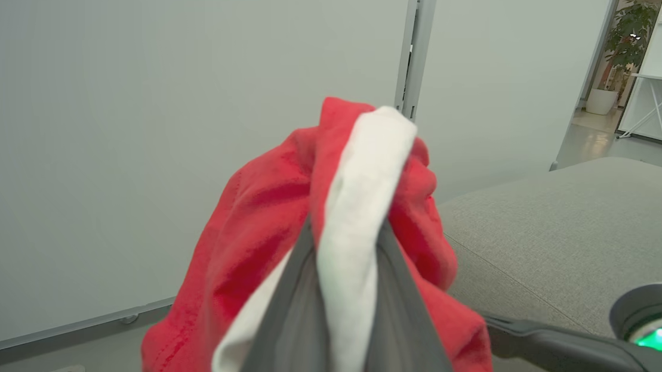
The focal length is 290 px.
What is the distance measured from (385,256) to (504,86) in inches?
42.66

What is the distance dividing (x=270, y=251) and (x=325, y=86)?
0.590m

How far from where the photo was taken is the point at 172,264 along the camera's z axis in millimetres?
638

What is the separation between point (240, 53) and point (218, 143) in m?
0.178

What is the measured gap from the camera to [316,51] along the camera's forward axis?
594 millimetres

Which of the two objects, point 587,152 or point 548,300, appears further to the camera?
point 587,152

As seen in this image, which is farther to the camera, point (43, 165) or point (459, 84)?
point (459, 84)

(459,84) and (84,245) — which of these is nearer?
(84,245)

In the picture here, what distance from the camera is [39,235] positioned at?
49.5 centimetres

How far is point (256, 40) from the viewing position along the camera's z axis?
0.530 metres

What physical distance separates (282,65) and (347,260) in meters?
0.575

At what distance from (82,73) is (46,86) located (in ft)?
0.174

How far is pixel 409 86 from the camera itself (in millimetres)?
753

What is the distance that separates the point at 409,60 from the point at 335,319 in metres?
0.778

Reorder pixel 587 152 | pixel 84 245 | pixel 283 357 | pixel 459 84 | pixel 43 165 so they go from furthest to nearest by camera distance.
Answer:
pixel 587 152 → pixel 459 84 → pixel 84 245 → pixel 43 165 → pixel 283 357

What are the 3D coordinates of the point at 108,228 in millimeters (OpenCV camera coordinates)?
(-416, 80, 546)

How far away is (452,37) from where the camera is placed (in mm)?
747

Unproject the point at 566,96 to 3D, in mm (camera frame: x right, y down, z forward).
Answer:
(991, -374, 1151)

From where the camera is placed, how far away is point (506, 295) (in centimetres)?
42.8

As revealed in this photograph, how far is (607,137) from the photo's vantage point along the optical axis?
3201 mm

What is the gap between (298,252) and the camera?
2.95 inches

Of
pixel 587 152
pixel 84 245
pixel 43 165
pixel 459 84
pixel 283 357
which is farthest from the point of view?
pixel 587 152

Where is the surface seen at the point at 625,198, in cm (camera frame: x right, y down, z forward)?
(65.6, 2.9, 60.7)
